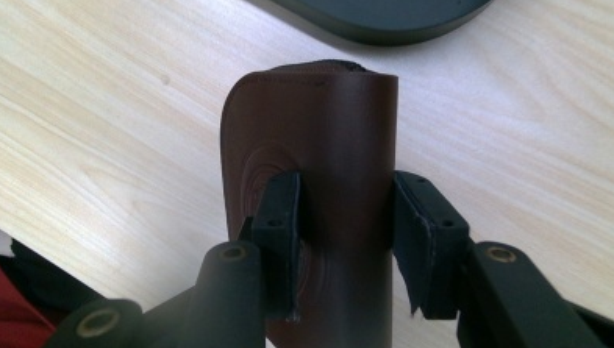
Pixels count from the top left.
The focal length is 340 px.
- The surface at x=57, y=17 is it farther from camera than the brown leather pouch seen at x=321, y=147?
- Yes.
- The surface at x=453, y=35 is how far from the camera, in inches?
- 7.3 inches.
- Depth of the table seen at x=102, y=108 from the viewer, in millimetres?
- 219 millimetres.
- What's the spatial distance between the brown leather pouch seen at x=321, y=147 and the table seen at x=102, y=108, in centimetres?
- 18.8 centimetres.
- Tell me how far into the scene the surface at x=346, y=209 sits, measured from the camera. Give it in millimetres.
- 92 millimetres.
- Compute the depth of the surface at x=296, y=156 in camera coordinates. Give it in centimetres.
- 9.8 centimetres.
